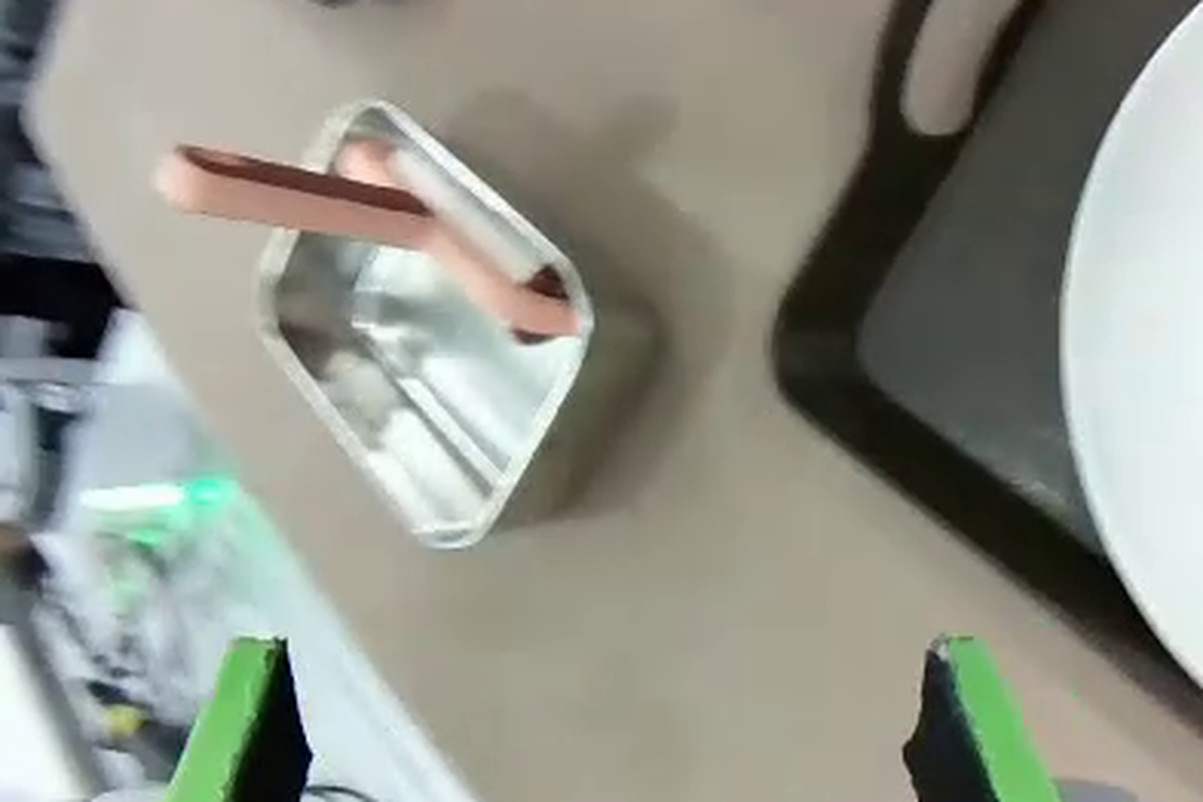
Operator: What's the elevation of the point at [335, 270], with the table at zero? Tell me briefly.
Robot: It's 2.3 centimeters up.
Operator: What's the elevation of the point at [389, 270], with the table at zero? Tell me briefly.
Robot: It's 0.0 centimeters up.
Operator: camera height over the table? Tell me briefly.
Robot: The camera is at 35.1 centimeters.
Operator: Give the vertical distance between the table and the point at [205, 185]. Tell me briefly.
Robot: It's 16.4 centimeters up.
